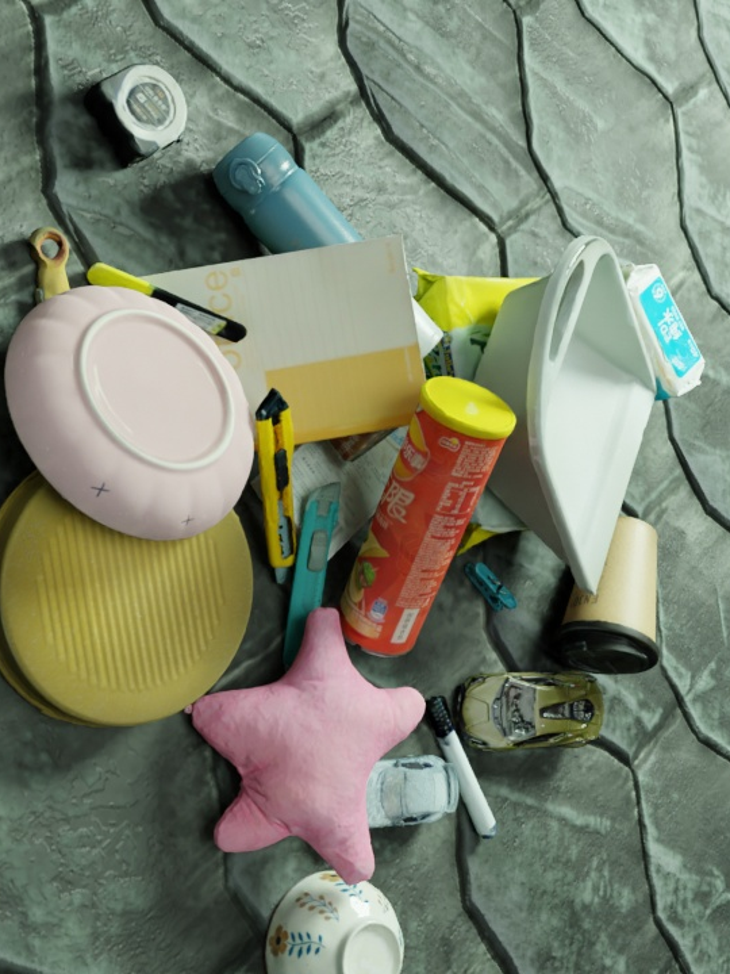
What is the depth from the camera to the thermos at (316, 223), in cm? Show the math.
Edge pixels: (239, 142), (424, 356)
Actual size across the view: about 22.4 cm
Size in pixels = sqrt((424 - 239)^2 + (356 - 142)^2) = 283 px
Focal length: about 1240 px
Distance = focal length * actual size / size in pixels = 1240 * 22.4 / 283 = 98.1 cm
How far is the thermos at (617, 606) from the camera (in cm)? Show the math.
Edge pixels: (621, 515), (625, 674)
Actual size across the view: about 14.4 cm
Size in pixels = sqrt((625 - 621)^2 + (674 - 515)^2) = 159 px
Distance = focal length * actual size / size in pixels = 1240 * 14.4 / 159 = 112.3 cm
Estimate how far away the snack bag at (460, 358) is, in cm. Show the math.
Edge pixels: (478, 276), (460, 554)
Actual size across the view: about 24.3 cm
Size in pixels = sqrt((478 - 460)^2 + (554 - 276)^2) = 279 px
Distance = focal length * actual size / size in pixels = 1240 * 24.3 / 279 = 108.0 cm
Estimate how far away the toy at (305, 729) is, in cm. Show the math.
Edge pixels: (333, 607), (335, 871)
Actual size across the view: about 19.6 cm
Size in pixels = sqrt((335 - 333)^2 + (871 - 607)^2) = 264 px
Distance = focal length * actual size / size in pixels = 1240 * 19.6 / 264 = 92.1 cm
